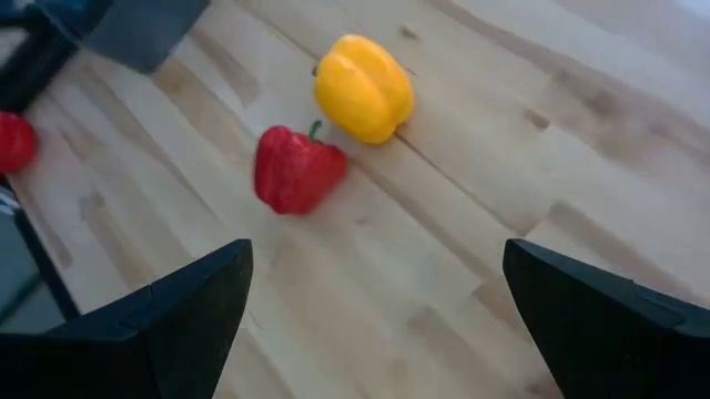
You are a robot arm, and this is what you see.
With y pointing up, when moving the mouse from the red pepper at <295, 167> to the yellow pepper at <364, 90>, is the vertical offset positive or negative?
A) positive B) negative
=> A) positive
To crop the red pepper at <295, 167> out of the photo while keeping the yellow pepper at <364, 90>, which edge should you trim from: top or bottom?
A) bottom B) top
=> A) bottom
